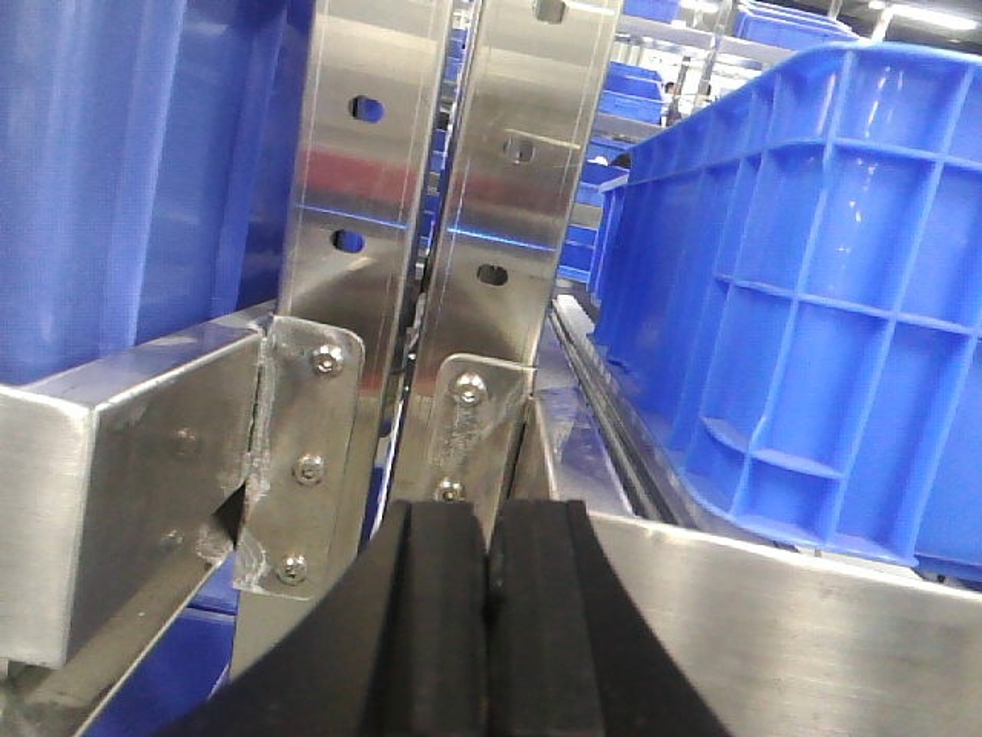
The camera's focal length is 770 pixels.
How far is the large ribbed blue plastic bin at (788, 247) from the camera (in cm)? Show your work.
Actual size ≈ 16.3 cm
Edge pixels: (788, 60), (788, 541)
Size in pixels = 541 - 60 = 481 px
Distance from the camera = focal length · actual size / size in pixels = 770 · 16.3 / 481 = 26.1 cm
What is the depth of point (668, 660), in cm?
7.9
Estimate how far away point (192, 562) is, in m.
0.30
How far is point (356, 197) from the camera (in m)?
0.28
